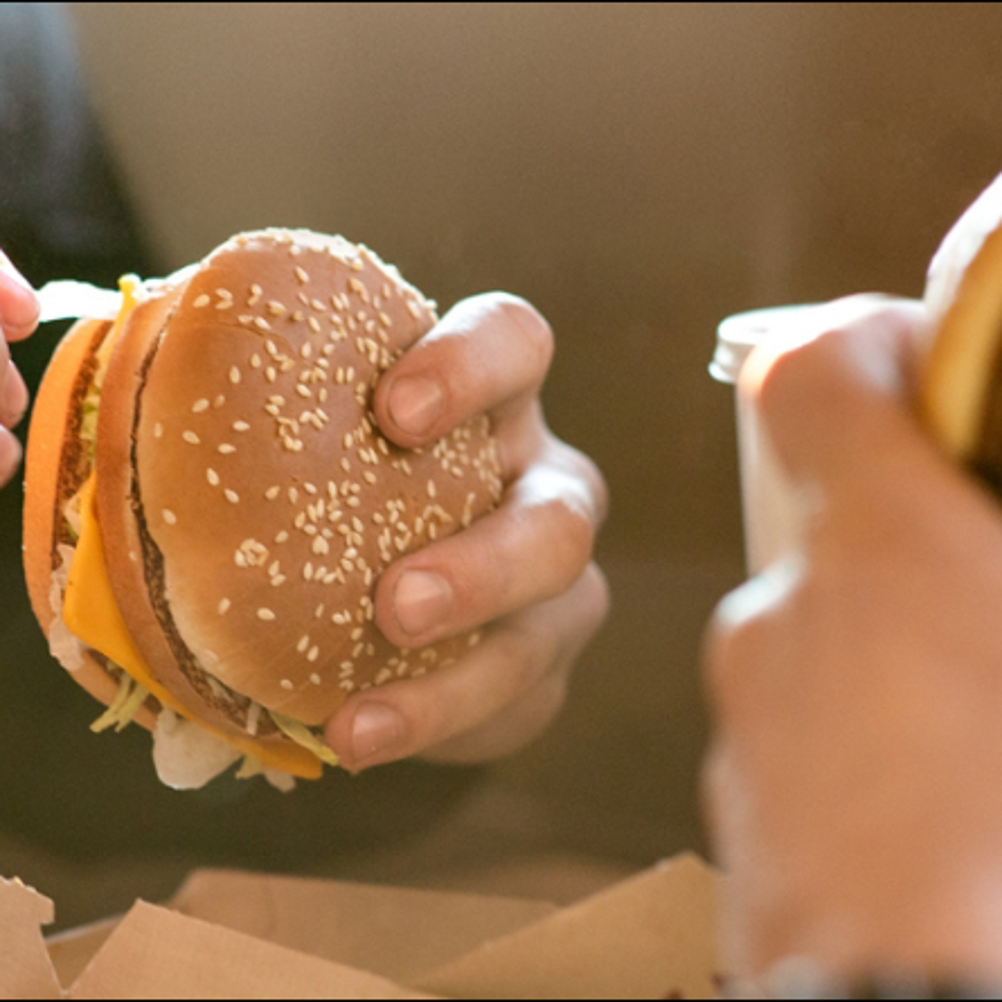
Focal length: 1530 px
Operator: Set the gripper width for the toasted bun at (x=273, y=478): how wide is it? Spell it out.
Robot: eleven centimetres
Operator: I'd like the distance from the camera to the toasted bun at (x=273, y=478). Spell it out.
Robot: thirty-four centimetres
